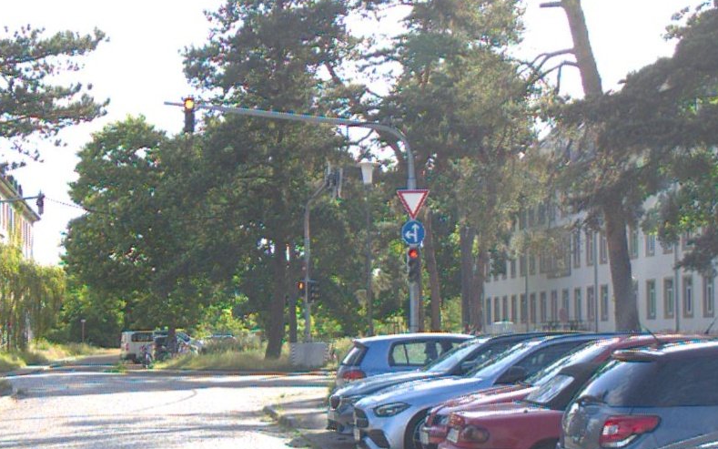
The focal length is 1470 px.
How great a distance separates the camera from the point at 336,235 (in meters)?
62.7

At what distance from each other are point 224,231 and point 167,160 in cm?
1522

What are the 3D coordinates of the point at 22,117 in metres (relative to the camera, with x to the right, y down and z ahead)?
(-9.78, -3.00, 42.25)

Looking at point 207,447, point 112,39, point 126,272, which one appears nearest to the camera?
point 207,447

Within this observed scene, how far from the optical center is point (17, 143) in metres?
43.1

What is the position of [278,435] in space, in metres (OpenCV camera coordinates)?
(-1.24, 3.13, 22.81)

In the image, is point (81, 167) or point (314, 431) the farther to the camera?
point (81, 167)

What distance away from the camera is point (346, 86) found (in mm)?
61825

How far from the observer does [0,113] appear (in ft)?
132

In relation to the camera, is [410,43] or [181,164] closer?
[410,43]

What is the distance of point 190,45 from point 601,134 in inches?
1746

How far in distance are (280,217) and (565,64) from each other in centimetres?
2375

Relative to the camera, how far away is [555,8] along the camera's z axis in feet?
129

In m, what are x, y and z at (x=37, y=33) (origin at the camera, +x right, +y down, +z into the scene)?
(-9.46, -5.39, 42.97)

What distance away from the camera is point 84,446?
20.0 meters

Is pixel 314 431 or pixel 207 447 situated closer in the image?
pixel 207 447

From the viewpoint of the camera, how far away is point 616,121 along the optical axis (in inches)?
936

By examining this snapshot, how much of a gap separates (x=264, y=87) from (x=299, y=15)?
13.5 ft

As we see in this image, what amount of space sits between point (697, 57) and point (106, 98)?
69.2ft

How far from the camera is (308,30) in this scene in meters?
62.0

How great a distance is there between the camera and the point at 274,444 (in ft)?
69.8

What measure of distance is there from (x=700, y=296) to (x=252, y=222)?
92.5 ft

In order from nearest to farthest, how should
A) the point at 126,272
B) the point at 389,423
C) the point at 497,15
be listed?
1. the point at 389,423
2. the point at 497,15
3. the point at 126,272
